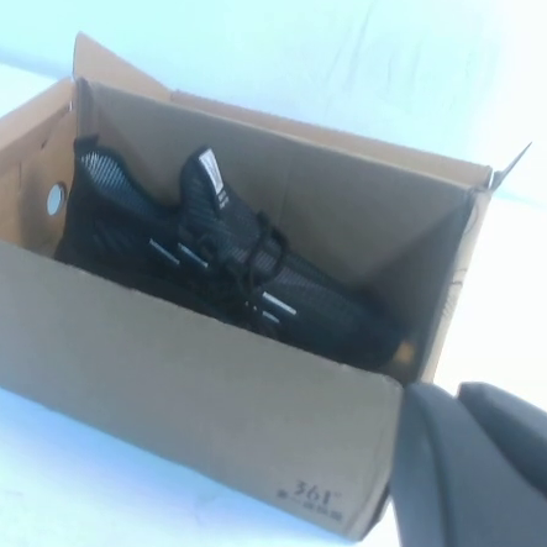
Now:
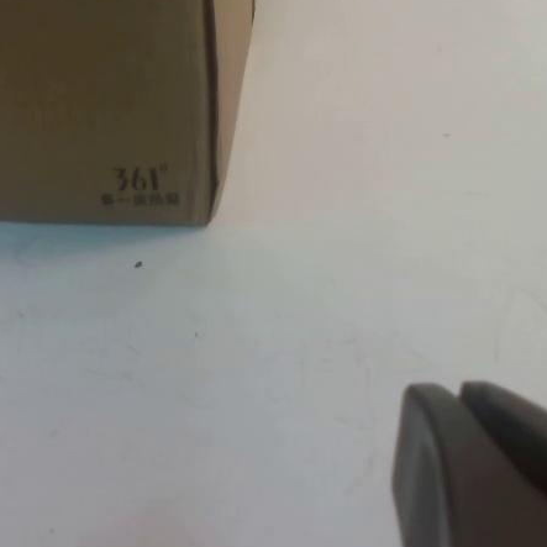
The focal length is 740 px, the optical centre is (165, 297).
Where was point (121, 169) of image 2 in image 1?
[302, 482]
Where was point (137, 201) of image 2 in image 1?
[306, 505]
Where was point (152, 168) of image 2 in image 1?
[328, 491]
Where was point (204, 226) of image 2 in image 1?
[354, 542]
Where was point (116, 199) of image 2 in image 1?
[290, 497]
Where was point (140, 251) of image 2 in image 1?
[297, 546]
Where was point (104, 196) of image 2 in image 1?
[280, 491]
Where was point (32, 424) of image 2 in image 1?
out of view
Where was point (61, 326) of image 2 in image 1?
out of view
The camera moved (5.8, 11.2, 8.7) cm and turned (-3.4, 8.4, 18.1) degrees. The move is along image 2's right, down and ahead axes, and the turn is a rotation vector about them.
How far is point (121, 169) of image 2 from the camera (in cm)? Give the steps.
Same point in image 1: (302, 482)
Lens distortion: small
Corrected for the turn = (302, 482) rotated by (3.4, -8.4, -18.1) degrees = (235, 400)
Disparity in y = 400 − 169 = 231 px
Pixels from centre = 400 − 297 = 103 px
Depth = (focal length × move down − pixels from centre × move ahead) / disparity = (740 × 11.2 − 103 × 8.7) / 231 = (8288 − 896.1) / 231 = 7391.9 / 231 = 32.0 cm
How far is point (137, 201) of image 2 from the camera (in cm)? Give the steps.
Same point in image 1: (306, 505)
Lens distortion: small
Corrected for the turn = (306, 505) rotated by (3.4, -8.4, -18.1) degrees = (245, 420)
Disparity in y = 420 − 201 = 219 px
Pixels from centre = 420 − 297 = 123 px
Depth = (focal length × move down − pixels from centre × move ahead) / disparity = (740 × 11.2 − 123 × 8.7) / 219 = (8288 − 1070.1) / 219 = 7217.9 / 219 = 33.0 cm
